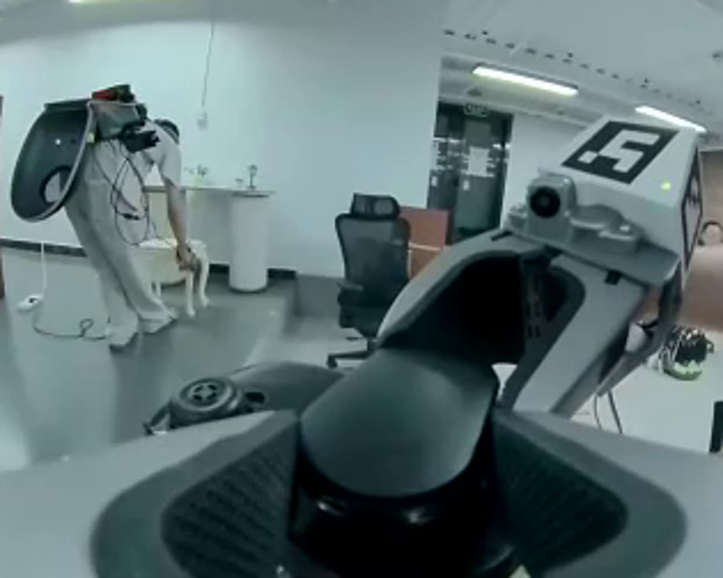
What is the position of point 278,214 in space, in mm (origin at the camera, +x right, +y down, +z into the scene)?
(-692, -611, 2798)

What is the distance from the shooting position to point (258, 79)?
8.135 feet

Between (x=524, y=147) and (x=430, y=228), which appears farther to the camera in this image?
(x=524, y=147)

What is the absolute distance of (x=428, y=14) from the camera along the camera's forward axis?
237.0cm

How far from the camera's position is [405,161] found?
2734 millimetres

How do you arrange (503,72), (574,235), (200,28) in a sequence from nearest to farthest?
(574,235) < (200,28) < (503,72)

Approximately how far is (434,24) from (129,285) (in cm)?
298.9

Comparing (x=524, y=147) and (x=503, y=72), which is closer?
(x=503, y=72)

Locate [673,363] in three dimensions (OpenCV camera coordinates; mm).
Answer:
(2264, 619, 1974)

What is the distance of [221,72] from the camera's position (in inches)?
96.25

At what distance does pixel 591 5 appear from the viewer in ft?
6.181

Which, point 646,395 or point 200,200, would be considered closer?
point 646,395

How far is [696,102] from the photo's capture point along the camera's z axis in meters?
2.915

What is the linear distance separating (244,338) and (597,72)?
4602 millimetres

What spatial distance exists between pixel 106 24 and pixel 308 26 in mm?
1911

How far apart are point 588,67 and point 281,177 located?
368.4 centimetres

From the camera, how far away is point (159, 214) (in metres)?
2.344

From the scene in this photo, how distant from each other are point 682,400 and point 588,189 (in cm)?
266.6

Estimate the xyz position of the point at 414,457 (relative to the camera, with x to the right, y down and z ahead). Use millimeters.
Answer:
(14, 46, 89)

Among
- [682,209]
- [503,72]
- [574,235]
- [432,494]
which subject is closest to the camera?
[432,494]

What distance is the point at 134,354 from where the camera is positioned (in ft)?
5.133

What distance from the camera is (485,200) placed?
14.655 ft

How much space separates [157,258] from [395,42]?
100.46 inches
